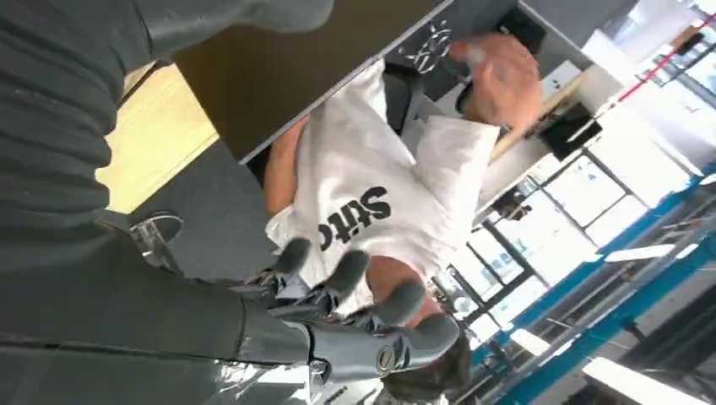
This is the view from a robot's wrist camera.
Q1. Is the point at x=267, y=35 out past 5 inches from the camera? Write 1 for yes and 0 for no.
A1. 1

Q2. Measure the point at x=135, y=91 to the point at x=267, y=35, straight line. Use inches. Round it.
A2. Roughly 9 inches

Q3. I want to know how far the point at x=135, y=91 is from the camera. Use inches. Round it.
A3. Roughly 18 inches

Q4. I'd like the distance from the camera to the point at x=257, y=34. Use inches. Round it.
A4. Roughly 13 inches

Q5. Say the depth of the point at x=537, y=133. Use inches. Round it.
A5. Roughly 113 inches

